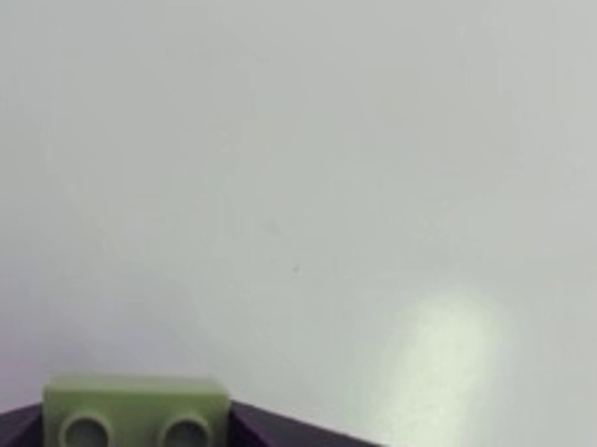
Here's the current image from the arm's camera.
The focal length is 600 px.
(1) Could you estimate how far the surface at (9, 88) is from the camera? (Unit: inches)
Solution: Looks like 6.4 in.
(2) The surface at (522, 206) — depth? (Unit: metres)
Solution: About 0.194 m.
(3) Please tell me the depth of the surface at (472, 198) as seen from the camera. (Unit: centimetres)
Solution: Depth: 18.9 cm.
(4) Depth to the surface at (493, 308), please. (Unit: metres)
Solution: Somewhere near 0.185 m.
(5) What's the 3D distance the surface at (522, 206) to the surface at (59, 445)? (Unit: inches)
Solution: Looks like 6.4 in.
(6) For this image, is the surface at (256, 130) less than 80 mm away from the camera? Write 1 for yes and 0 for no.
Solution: 0
